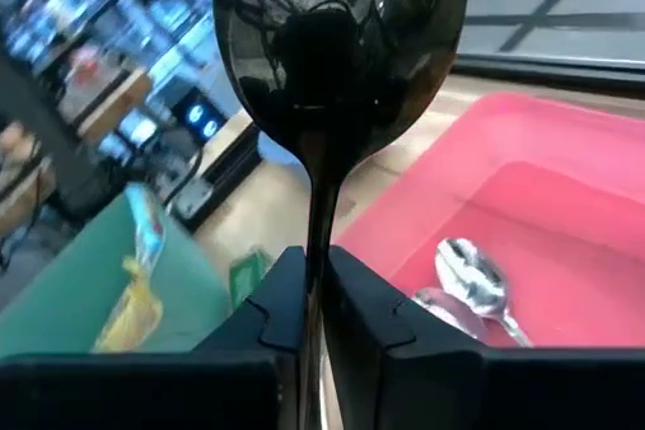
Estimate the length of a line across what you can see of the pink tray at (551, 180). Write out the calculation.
True span ≈ 16.3 cm
Edges: (514, 94), (514, 312)
Span in the image = 312 - 94 = 218 px
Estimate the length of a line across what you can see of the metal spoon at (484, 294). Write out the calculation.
True span ≈ 3.1 cm
Edges: (472, 308), (503, 274)
Span in the image = sqrt((503 - 472)^2 + (308 - 274)^2) = 46 px
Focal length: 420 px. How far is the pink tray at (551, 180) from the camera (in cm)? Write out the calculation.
Depth = focal length * true span / span in the image = 420 * 16.3 / 218 = 31.4 cm
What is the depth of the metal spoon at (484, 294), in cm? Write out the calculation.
Depth = focal length * true span / span in the image = 420 * 3.1 / 46 = 28.3 cm
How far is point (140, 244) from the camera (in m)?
0.392
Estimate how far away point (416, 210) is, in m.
0.340
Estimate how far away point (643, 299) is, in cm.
24.3
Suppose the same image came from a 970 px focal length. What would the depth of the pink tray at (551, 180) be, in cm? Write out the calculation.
Depth = focal length * true span / span in the image = 970 * 16.3 / 218 = 72.5 cm
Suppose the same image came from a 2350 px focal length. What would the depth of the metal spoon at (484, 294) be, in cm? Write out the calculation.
Depth = focal length * true span / span in the image = 2350 * 3.1 / 46 = 158.4 cm
